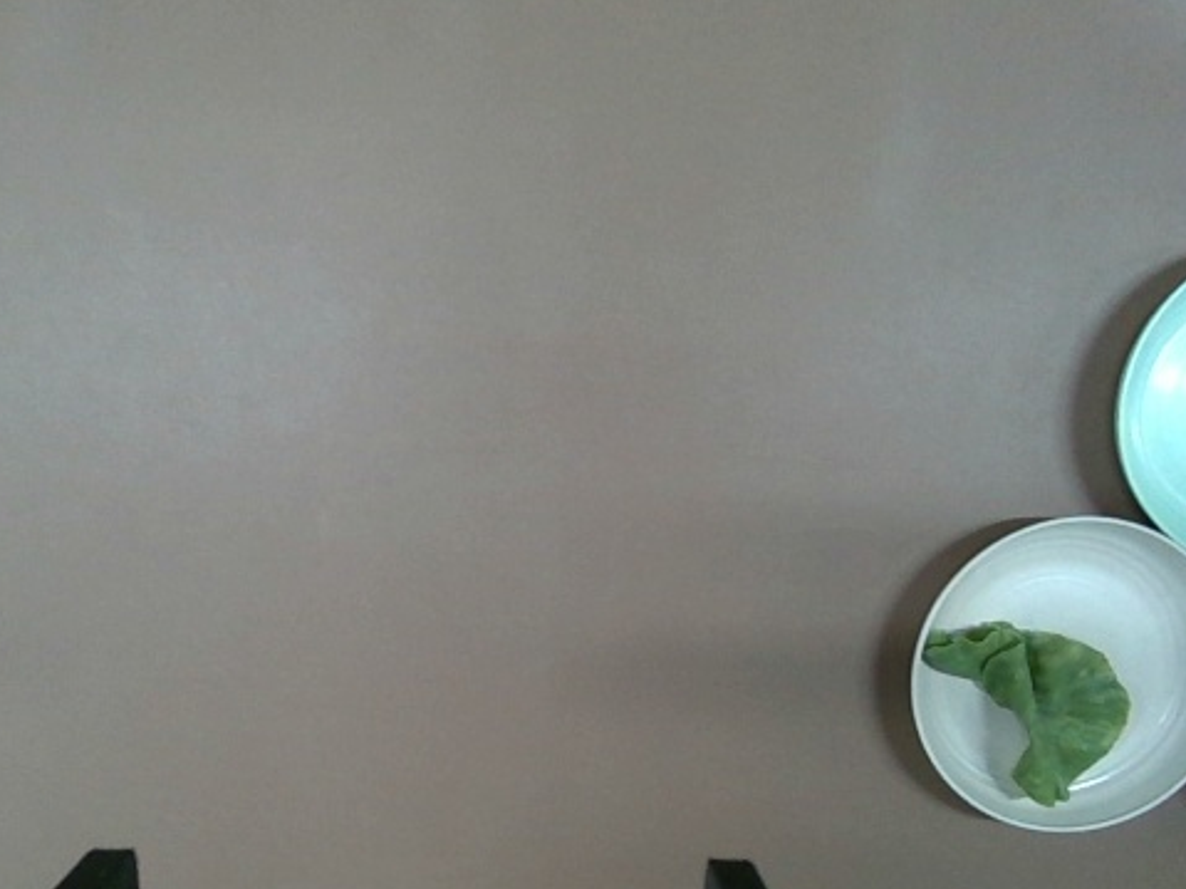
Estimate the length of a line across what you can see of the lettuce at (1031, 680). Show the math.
Physical size: about 10.7 cm
Opposite edges: (989, 625), (1094, 763)
Size in pixels = sqrt((1094 - 989)^2 + (763 - 625)^2) = 173 px
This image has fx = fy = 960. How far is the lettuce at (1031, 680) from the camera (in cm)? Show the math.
Distance = focal length * physical size / size in pixels = 960 * 10.7 / 173 = 59.4 cm
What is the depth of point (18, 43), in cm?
57.1
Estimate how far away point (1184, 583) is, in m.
0.575
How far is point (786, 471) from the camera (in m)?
0.594
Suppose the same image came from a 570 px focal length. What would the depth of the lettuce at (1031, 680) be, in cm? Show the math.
Distance = focal length * physical size / size in pixels = 570 * 10.7 / 173 = 35.3 cm
